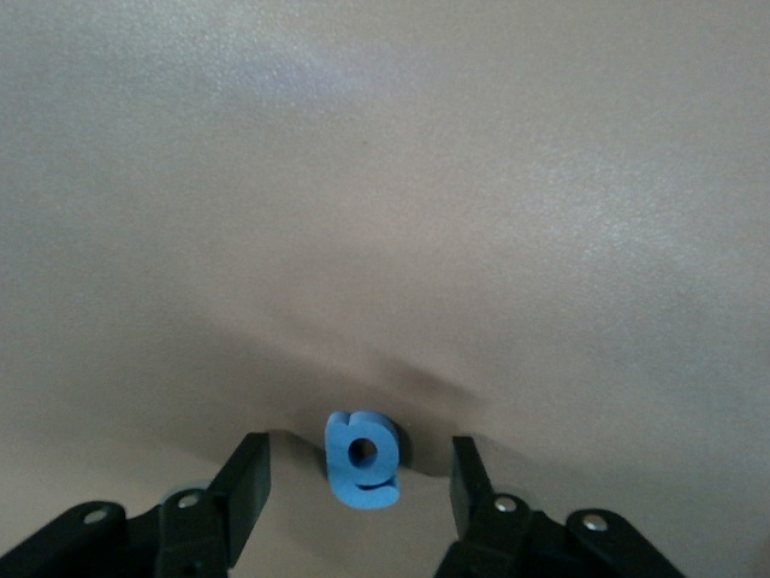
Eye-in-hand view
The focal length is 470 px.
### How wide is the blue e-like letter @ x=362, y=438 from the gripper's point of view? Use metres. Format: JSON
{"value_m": 0.023}

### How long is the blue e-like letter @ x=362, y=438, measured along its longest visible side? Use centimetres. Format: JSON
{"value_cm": 3.3}

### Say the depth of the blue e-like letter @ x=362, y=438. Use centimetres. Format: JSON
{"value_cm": 15.5}

